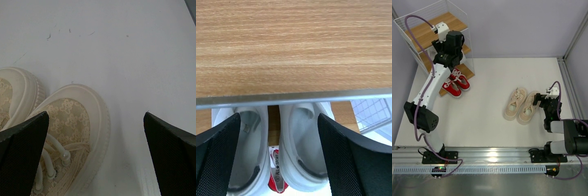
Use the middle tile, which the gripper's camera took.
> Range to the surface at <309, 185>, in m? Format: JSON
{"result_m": 0.154}
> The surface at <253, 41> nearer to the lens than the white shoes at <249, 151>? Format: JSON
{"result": true}
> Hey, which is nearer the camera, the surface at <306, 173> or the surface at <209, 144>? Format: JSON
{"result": "surface at <209, 144>"}
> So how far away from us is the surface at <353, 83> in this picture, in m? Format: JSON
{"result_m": 0.098}
